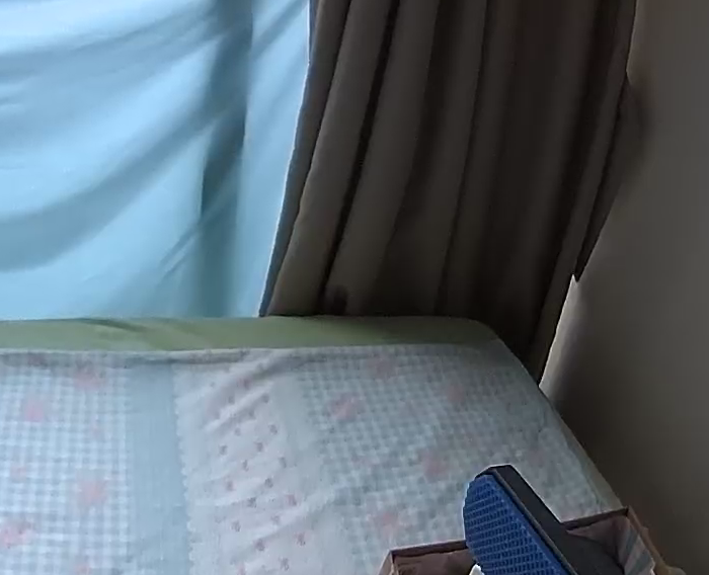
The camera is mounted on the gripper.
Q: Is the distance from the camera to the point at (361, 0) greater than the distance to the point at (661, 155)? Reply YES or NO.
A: NO
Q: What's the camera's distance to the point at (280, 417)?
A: About 33.7 inches from the camera.
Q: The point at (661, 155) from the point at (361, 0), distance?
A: Looks like 22.0 inches.
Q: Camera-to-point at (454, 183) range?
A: Approximately 39.2 inches.
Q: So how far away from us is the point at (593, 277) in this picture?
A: Approximately 44.5 inches.
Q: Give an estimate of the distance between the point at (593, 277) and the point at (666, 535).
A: ~19.1 inches
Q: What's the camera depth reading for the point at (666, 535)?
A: Roughly 34.6 inches from the viewpoint.
